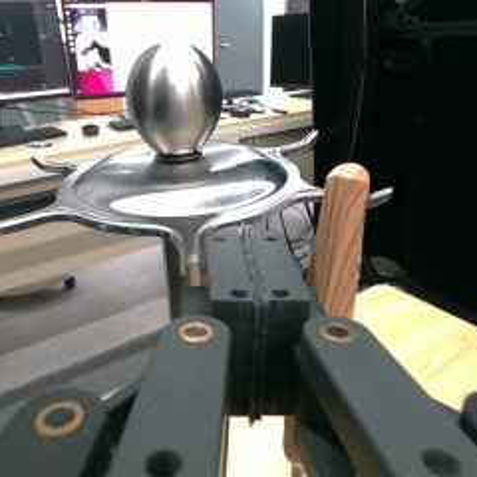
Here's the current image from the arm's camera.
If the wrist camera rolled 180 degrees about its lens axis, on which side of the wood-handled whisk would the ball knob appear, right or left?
Right
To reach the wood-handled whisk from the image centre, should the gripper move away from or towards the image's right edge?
Towards
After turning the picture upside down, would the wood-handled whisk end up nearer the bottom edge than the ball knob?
No
